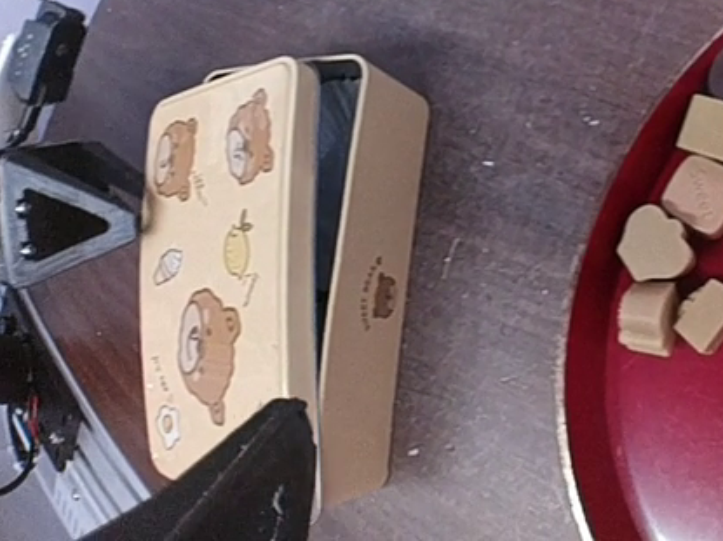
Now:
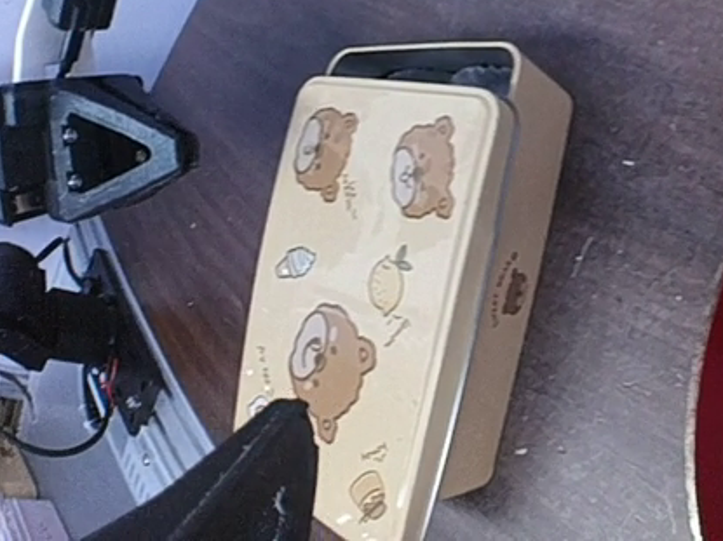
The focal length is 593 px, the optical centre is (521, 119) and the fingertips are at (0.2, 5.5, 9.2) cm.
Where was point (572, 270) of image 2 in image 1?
[442, 272]
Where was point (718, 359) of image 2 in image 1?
[582, 349]
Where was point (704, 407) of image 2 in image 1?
[572, 397]
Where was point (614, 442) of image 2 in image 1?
[498, 437]
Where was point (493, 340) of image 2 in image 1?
[367, 342]
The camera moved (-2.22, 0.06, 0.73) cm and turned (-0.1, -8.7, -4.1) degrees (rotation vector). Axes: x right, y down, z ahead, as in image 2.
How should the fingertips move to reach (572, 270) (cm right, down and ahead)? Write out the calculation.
In image 1: (442, 272)
Lens distortion: too large to triangulate
Depth ~ 24.3 cm
Right of the camera ~ 2.2 cm
Down from the camera ~ 6.4 cm
Offset = (right, down, depth) - fingertips = (2.2, 6.4, 24.3) - (0.2, 5.5, 9.2) = (2.0, 0.9, 15.1) cm
Would closing now pinch that exact spot? no
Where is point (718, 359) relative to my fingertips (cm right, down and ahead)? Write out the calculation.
In image 1: (582, 349)
Lens distortion: too large to triangulate
Depth ~ 18.3 cm
Right of the camera ~ 6.7 cm
Down from the camera ~ 8.2 cm
Offset = (right, down, depth) - fingertips = (6.7, 8.2, 18.3) - (0.2, 5.5, 9.2) = (6.5, 2.7, 9.1) cm
Would closing now pinch that exact spot? no
